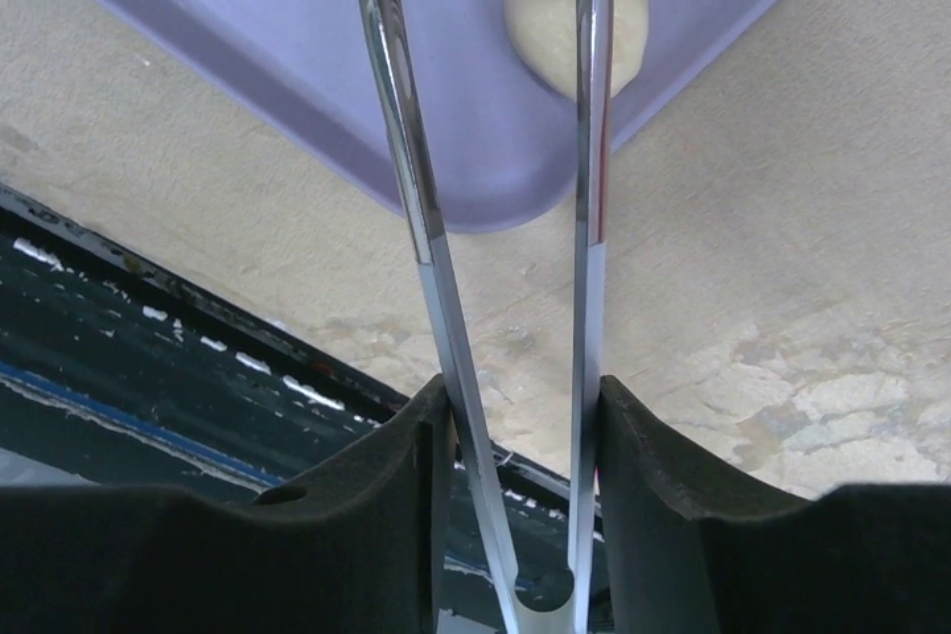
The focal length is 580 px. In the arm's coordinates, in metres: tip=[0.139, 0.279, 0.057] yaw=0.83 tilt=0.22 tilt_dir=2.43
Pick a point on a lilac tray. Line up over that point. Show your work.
Lilac tray: pixel (278, 52)
Spot straight below the gripper: (528, 279)
Offset right in the image: about -0.061 m
Offset up in the image: about 0.071 m
Image right, in the arm's axes = (cos(yaw), sin(yaw)) = (cos(0.83), sin(0.83)) = (0.675, 0.738)
Image up, in the arm's axes = (-sin(yaw), cos(yaw)) = (-0.738, 0.675)
Move = offset right * image right + offset up * image up = -0.061 * (0.675, 0.738) + 0.071 * (-0.738, 0.675) = (-0.094, 0.003) m
New position = tip + move = (0.139, 0.279) + (-0.094, 0.003) = (0.045, 0.282) m
Length of the move = sqrt((-0.094)^2 + 0.003^2) = 0.094 m
Lined up already (within 0.02 m)? 0.094 >= 0.02, so no
